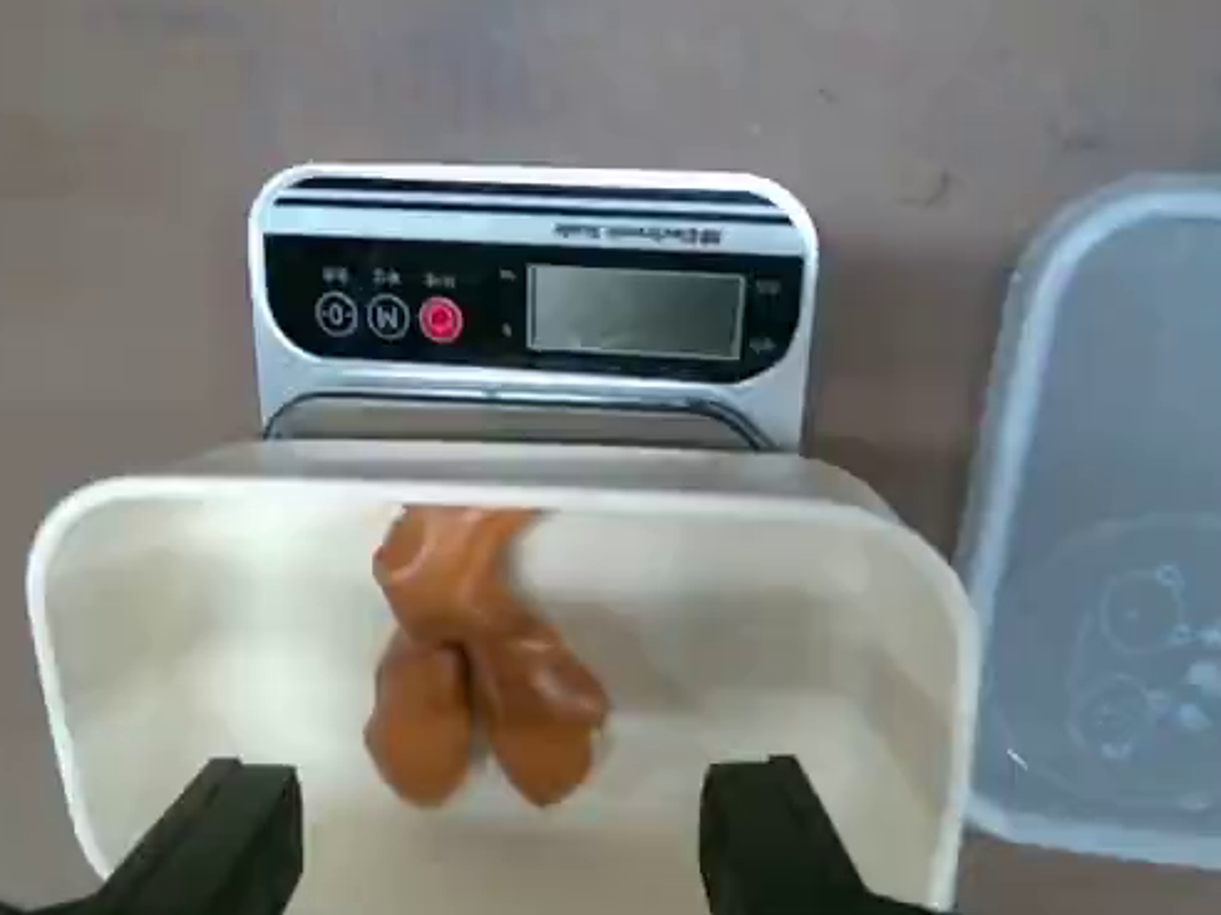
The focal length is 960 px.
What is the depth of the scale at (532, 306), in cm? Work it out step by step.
True size ≈ 14.6 cm
Edge pixels: (254, 299), (812, 313)
Size in the image = √((812 - 254)² + (313 - 299)²) = 558 px
Distance from the camera = focal length · true size / size in the image = 960 · 14.6 / 558 = 25.1 cm
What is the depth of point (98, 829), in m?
0.23
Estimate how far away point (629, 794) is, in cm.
26.3
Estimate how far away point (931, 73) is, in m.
0.23
